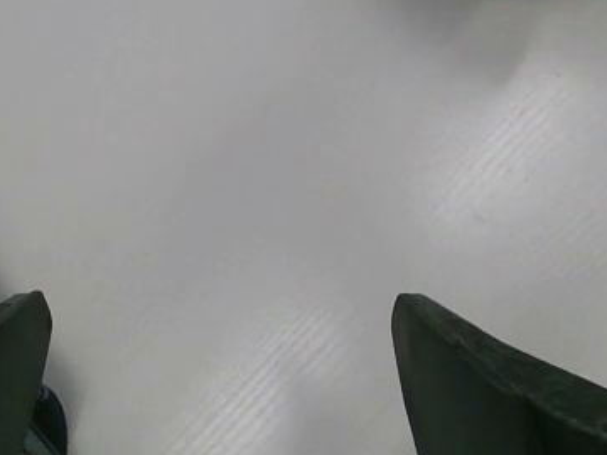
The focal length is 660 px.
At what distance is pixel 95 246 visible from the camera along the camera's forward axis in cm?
37.1

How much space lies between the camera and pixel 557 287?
33.7 cm

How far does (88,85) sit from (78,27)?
0.041 metres

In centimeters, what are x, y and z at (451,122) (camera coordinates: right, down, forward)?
(7.9, -5.7, 36.3)

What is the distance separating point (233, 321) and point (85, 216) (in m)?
0.109

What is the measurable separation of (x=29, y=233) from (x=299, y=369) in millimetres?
178

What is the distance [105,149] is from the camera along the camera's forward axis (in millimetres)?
384

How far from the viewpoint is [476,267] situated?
344 mm

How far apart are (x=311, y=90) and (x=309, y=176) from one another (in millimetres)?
51

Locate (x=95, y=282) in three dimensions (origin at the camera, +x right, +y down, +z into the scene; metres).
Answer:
(-0.119, 0.031, 0.366)

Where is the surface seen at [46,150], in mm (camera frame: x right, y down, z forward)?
(-156, -47, 389)

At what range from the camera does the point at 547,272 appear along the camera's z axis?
1.114 feet

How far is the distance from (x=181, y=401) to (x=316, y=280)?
96mm

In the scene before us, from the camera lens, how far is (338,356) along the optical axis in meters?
0.342

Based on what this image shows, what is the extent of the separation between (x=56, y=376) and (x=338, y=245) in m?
0.172

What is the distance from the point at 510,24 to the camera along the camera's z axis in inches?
14.65

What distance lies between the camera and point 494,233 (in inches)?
13.66

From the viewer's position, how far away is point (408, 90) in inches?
14.59

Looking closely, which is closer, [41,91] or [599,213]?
[599,213]
